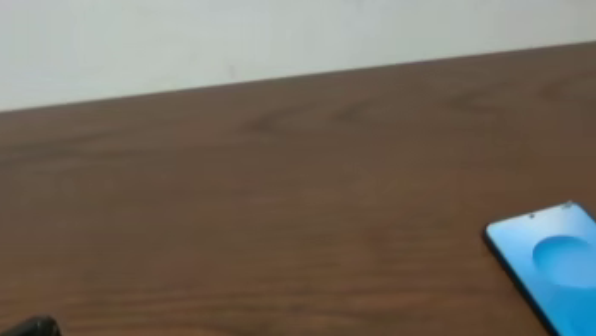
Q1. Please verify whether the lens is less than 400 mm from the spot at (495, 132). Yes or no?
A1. No.

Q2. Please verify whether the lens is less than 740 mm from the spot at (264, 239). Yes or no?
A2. Yes.

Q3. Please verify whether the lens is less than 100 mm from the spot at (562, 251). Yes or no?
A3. No.

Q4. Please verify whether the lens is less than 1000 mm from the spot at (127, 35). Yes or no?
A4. Yes.

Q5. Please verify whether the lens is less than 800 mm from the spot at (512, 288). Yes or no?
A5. Yes.

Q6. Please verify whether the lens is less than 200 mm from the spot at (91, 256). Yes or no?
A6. No.

